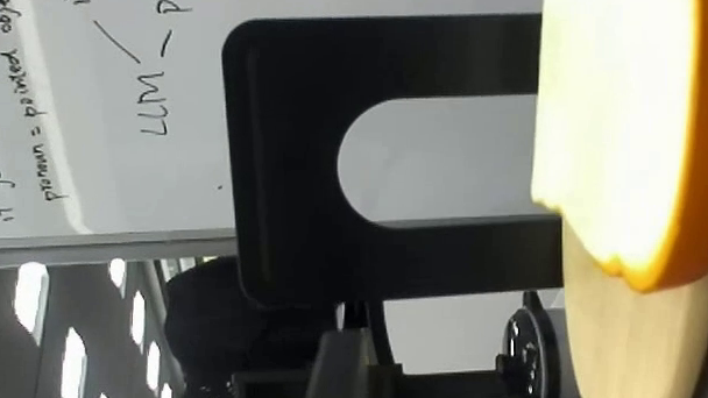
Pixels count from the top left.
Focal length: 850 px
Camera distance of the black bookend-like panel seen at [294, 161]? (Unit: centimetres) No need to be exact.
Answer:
36 cm
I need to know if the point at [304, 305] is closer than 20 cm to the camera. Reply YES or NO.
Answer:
NO
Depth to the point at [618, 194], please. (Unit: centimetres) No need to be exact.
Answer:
24 cm
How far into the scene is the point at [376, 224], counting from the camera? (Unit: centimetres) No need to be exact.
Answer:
37 cm
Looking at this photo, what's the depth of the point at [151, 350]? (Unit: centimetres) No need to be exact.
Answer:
621 cm
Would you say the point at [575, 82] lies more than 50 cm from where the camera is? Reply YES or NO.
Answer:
NO
